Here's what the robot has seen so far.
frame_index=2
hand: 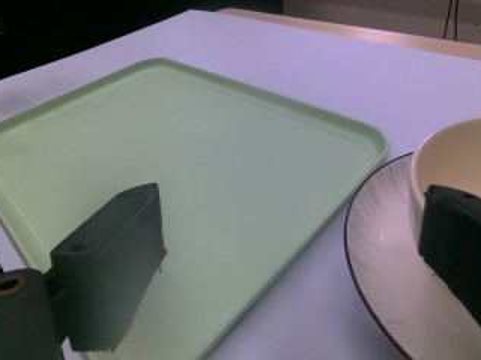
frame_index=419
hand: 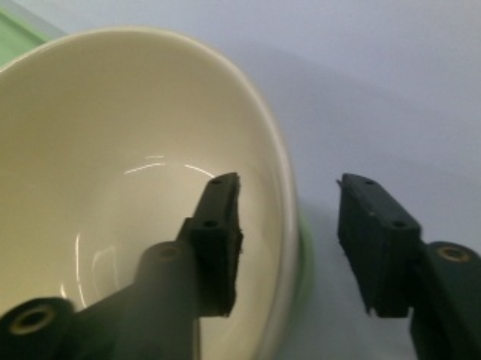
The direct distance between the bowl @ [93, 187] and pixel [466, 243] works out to fourteen centimetres.
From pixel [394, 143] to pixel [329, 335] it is eight centimetres.
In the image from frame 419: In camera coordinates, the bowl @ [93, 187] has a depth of thirteen centimetres.
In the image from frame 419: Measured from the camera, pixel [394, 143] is thirteen centimetres away.
